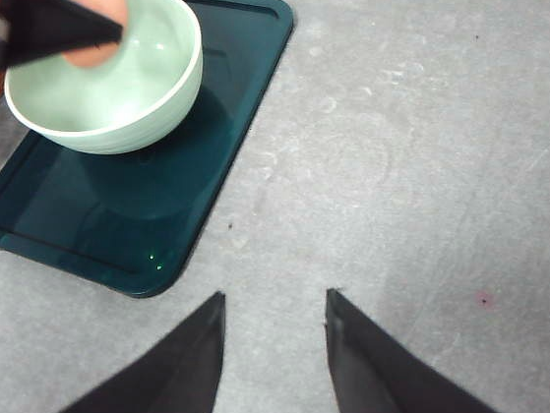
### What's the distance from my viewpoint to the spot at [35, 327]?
Roughly 27.8cm.

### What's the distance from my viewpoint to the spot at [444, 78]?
Roughly 32.7cm.

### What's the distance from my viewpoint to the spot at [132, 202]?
Roughly 30.6cm.

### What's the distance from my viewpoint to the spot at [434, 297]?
Roughly 25.8cm.

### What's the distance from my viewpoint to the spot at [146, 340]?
Roughly 26.7cm.

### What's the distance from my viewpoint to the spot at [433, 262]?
Roughly 26.7cm.

